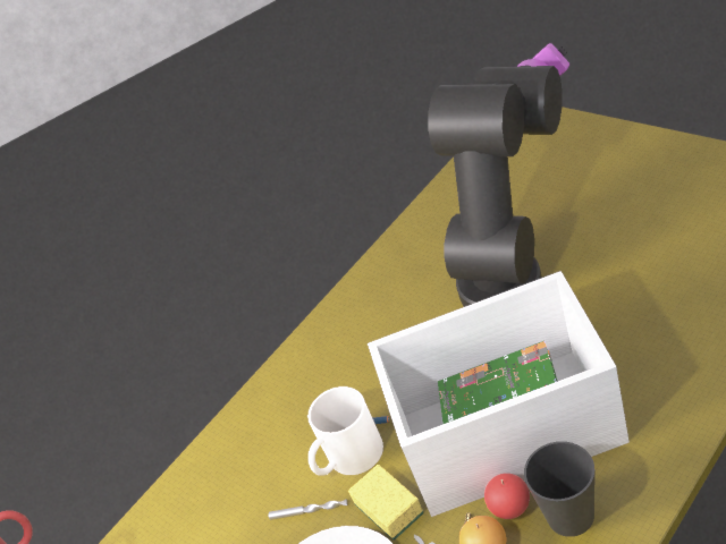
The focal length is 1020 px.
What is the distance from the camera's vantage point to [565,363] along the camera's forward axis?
5.132 ft

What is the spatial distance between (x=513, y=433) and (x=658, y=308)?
0.384 meters

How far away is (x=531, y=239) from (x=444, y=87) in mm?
294

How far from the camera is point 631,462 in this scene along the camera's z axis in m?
1.411

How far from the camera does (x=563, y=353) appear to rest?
157.1 centimetres

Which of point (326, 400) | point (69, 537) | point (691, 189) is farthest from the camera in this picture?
point (69, 537)

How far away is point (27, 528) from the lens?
4.106 ft

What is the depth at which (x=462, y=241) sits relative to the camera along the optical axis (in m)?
1.620

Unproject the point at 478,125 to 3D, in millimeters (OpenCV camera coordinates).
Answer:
(171, -218, 1507)

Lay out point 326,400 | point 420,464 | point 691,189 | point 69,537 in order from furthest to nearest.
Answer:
point 69,537 > point 691,189 > point 326,400 > point 420,464

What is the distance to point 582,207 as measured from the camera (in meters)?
1.805

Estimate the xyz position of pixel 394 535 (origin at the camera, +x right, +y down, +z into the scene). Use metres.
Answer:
(0.044, 0.369, 1.425)

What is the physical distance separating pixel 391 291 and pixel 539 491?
536 millimetres

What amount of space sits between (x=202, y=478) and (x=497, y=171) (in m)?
0.666

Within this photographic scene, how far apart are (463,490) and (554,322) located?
292 millimetres

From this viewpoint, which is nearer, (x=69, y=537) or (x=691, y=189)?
(x=691, y=189)

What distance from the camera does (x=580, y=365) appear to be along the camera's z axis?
60.86 inches

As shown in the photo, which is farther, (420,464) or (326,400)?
(326,400)

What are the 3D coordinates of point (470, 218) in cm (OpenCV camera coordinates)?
(16.9, -8.5, 159.9)

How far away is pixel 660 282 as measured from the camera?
1.629 metres

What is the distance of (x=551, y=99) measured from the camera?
1.619 meters

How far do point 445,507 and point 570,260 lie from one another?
0.513 meters
